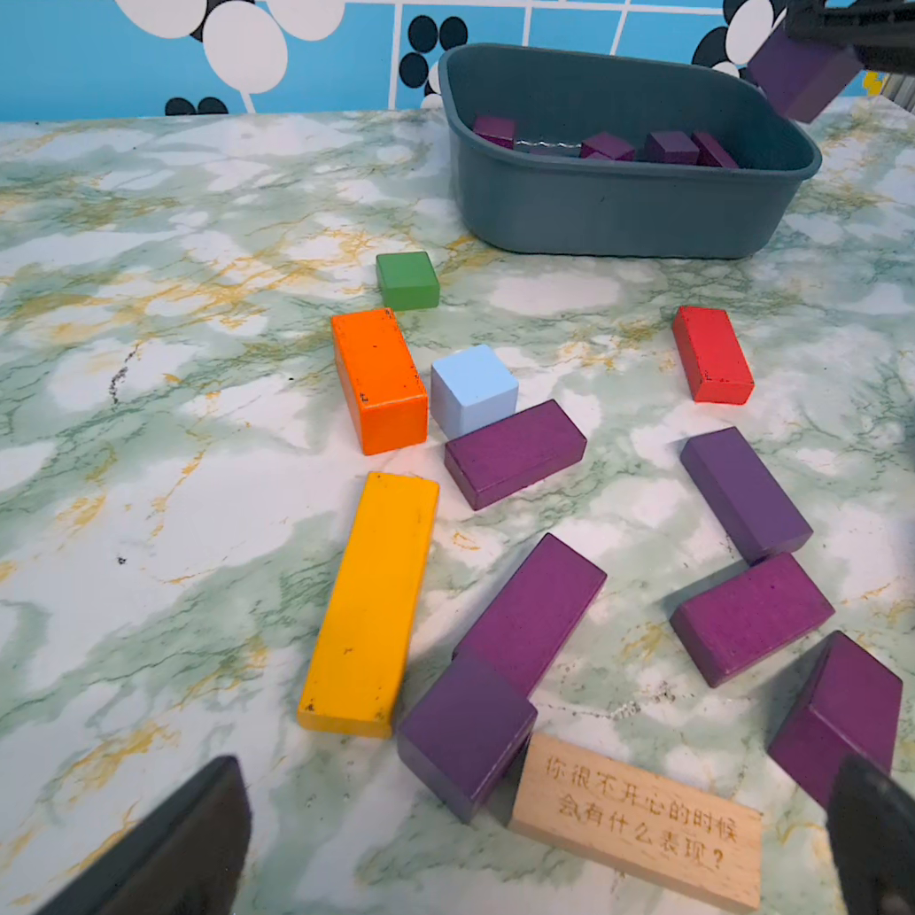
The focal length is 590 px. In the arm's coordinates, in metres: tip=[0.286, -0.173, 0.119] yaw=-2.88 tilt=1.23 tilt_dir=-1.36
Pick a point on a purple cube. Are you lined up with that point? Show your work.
Purple cube: pixel (461, 732)
Where the gripper would land if it went straight down: (471, 904)
Gap right in the picture ≈ -0.008 m
Gap up in the picture ≈ 0.035 m
Picture right, in the arm's axes = (cos(yaw), sin(yaw)) = (cos(-2.88), sin(-2.88)) = (-0.966, -0.259)
Picture up, in the arm's axes = (-sin(yaw), cos(yaw)) = (0.259, -0.966)
Move = gap right × picture right + gap up × picture up = -0.008 × (-0.966, -0.259) + 0.035 × (0.259, -0.966) = (0.017, -0.032) m
Target = tip + move = (0.286, -0.173) + (0.017, -0.032) = (0.303, -0.205) m
Length of the move = √(0.017² + (-0.032)²) = 0.036 m
Lined up (within 0.02 m)? 0.036 ≥ 0.02, so no
